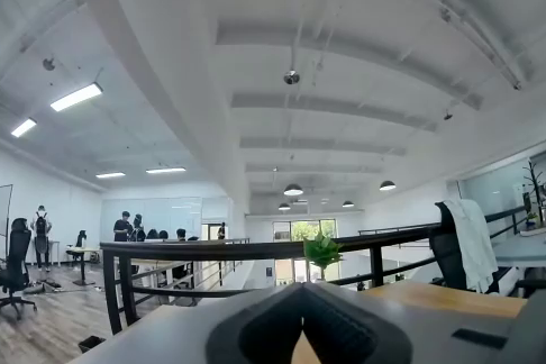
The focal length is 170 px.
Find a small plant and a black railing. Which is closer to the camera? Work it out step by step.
Small plant: at (321, 246), depth: about 54.6 cm
Black railing: at (163, 246), depth: about 71.6 cm
Comparison: 54.6 < 71.6
Closer to the camera: small plant
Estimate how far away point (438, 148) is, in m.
4.120
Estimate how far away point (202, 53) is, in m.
1.568
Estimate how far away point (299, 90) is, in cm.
285.8
